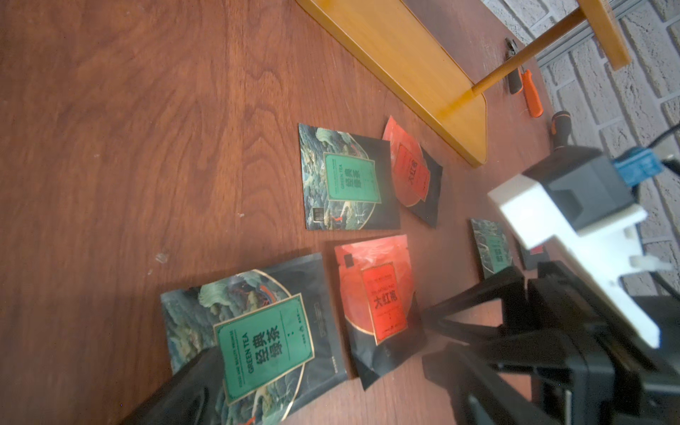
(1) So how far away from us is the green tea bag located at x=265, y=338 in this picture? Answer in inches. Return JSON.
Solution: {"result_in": 5.4}
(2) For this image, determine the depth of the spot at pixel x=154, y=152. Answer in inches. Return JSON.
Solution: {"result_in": 5.3}
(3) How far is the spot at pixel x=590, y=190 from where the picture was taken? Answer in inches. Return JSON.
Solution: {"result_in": 4.6}
